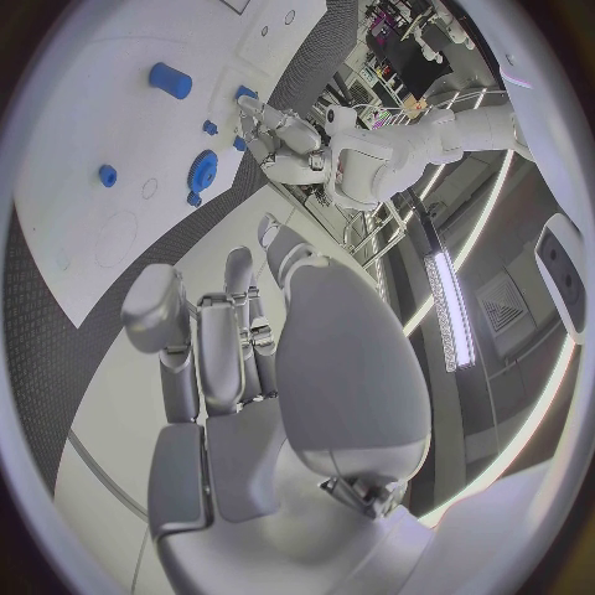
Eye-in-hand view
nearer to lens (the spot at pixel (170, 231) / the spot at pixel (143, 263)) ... The spot at pixel (143, 263)
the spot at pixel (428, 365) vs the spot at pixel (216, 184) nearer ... The spot at pixel (216, 184)
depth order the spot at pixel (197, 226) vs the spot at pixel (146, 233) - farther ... The spot at pixel (197, 226)
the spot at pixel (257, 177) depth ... 21.2 in
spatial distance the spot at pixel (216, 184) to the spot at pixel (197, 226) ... 3.8 in
